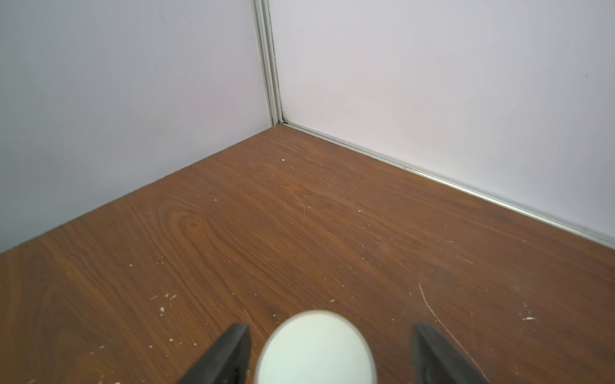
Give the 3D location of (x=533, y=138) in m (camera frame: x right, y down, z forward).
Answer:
(0.352, -0.078, 0.362)

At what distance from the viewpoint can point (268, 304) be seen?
0.313 metres

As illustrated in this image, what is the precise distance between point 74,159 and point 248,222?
1.090 feet

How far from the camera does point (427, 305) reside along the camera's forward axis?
0.991ft

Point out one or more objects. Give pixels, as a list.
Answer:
- white cap (316, 362)

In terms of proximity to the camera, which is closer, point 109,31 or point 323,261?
point 323,261

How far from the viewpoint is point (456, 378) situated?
2.46 inches

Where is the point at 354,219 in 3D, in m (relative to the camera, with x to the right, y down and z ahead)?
(0.086, 0.047, 0.430)

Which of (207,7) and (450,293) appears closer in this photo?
(450,293)

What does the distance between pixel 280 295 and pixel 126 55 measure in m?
0.488

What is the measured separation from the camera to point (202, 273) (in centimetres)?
35.6

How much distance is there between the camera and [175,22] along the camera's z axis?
50.8 centimetres

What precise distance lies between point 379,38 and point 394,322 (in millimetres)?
456

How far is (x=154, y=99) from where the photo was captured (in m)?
0.524

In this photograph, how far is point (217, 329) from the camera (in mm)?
293

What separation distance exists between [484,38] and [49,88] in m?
0.677

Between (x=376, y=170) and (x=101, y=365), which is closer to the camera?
(x=101, y=365)

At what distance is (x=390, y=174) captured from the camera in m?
0.539
